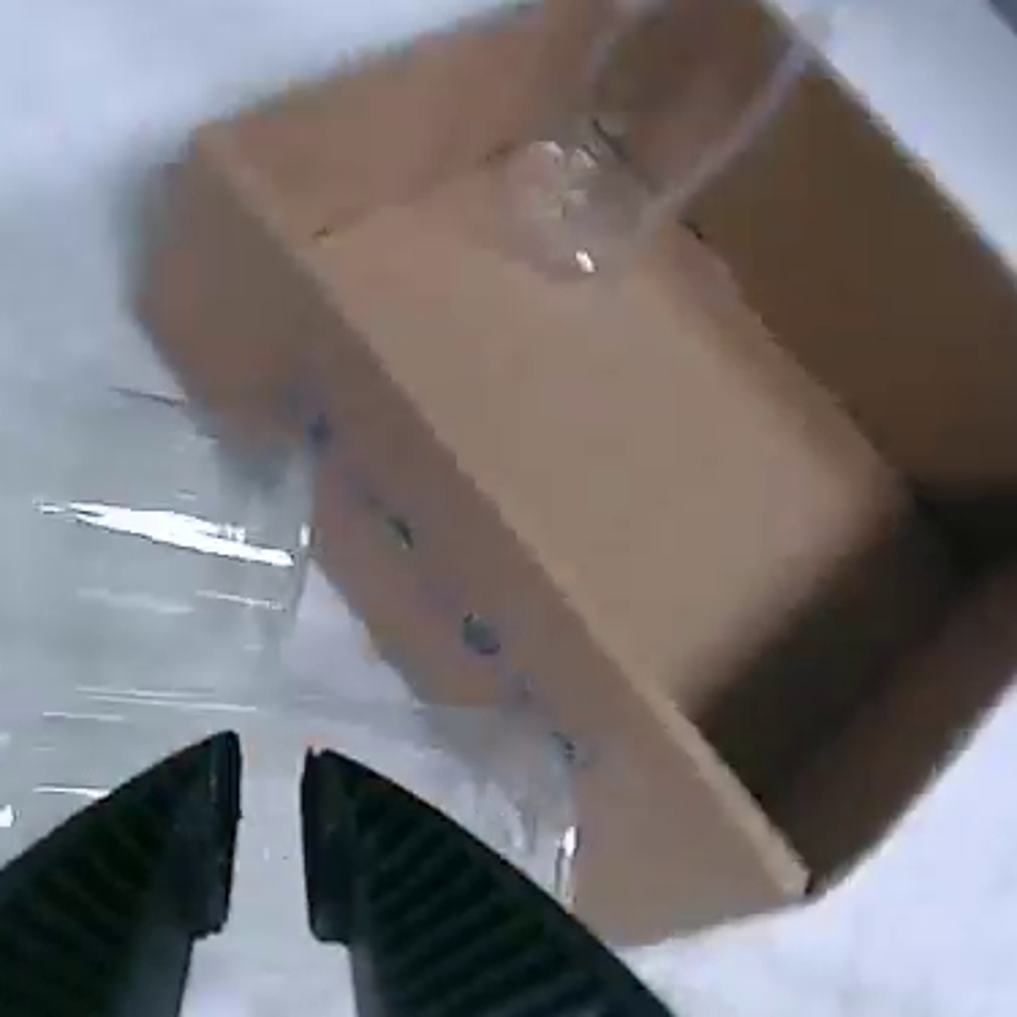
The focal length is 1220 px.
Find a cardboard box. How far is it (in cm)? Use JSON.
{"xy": [980, 466], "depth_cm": 30.1}
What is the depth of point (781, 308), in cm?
31.6
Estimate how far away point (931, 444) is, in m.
0.307
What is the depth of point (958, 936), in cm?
27.8
